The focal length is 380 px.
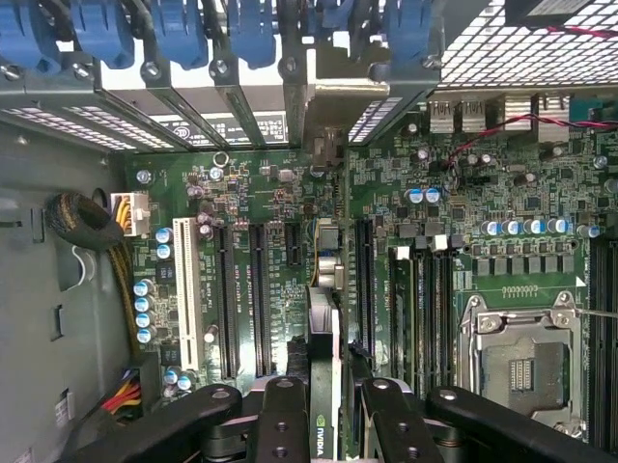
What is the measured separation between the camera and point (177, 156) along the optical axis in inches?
8.64

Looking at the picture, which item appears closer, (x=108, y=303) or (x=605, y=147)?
(x=108, y=303)

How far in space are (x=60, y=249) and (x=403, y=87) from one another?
0.519 feet

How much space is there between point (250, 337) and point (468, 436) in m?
0.152

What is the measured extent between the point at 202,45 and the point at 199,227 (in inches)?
5.13

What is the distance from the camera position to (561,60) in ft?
0.501

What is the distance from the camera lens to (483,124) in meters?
0.207

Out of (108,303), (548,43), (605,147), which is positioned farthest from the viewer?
(605,147)

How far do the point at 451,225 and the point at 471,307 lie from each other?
0.160 feet

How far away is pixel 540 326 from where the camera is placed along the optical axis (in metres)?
0.226

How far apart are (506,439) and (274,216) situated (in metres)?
0.163

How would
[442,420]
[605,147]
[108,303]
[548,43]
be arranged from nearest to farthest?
1. [442,420]
2. [548,43]
3. [108,303]
4. [605,147]

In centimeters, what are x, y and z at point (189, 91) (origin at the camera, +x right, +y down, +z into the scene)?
(-3.7, -4.6, 11.9)

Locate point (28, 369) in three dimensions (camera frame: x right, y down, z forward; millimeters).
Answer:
(-108, 52, 146)

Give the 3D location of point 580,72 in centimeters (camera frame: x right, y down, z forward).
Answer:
(12.3, -7.4, 17.0)

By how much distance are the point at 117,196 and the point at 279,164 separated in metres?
0.089

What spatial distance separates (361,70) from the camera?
0.361ft

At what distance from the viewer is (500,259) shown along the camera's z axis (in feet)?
0.724

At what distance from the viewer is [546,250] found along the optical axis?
227 mm

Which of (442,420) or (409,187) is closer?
(442,420)

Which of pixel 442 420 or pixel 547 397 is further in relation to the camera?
pixel 547 397

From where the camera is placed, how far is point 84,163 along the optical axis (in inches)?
7.39

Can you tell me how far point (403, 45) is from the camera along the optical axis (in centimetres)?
10.3
